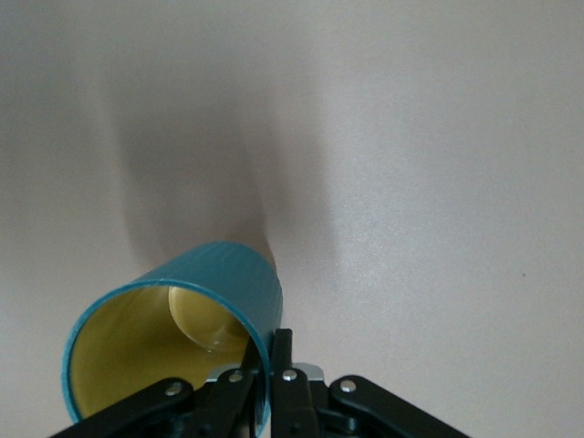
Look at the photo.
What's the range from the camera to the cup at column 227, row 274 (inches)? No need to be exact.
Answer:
6
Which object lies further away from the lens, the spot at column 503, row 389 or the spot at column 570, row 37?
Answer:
spot at column 503, row 389
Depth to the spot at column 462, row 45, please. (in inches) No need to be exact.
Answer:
9
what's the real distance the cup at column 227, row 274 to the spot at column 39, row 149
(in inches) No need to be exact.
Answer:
7
